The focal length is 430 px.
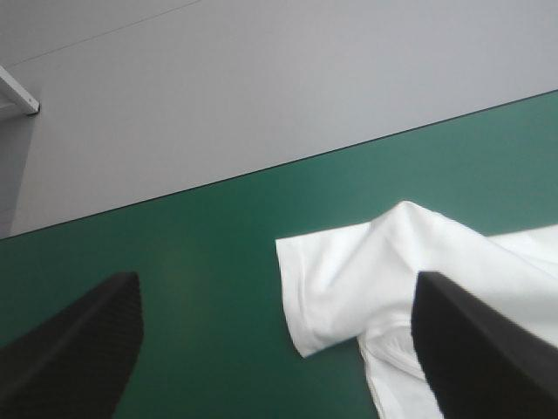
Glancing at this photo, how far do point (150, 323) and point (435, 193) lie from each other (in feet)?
0.90

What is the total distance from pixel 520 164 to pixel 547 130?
0.139 ft

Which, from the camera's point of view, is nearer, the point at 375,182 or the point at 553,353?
the point at 553,353

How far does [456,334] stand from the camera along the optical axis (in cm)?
9.5

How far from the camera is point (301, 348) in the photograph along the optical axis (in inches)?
13.30

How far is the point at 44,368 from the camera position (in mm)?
74

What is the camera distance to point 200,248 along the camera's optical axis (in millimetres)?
409

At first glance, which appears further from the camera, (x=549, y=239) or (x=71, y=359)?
(x=549, y=239)

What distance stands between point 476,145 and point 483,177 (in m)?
0.03

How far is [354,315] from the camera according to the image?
1.075 feet

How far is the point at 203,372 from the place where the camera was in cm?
35.2

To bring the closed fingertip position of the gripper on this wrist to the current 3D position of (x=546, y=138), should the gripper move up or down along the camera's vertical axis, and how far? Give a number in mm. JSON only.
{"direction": "up", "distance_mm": 75}

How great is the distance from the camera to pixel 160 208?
44.4cm

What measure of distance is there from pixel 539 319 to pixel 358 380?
0.14 metres

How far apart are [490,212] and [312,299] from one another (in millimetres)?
163

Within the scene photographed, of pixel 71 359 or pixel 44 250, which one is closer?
pixel 71 359

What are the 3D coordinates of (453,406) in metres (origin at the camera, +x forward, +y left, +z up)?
(0.097, -0.040, -0.048)

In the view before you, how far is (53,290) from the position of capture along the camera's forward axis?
426 millimetres

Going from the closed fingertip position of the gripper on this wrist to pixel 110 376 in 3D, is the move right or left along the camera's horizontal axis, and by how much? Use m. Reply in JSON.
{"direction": "left", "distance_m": 0.040}

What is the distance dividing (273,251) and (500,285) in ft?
0.59

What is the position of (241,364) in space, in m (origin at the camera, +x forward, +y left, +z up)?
(0.347, 0.027, -0.141)

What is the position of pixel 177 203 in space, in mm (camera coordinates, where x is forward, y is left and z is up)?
(442, 101, -16)

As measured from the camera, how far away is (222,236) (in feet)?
1.34

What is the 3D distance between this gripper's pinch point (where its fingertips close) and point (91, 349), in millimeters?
49

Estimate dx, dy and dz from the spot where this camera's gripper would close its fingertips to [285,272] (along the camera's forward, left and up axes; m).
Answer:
(0.251, -0.007, -0.041)
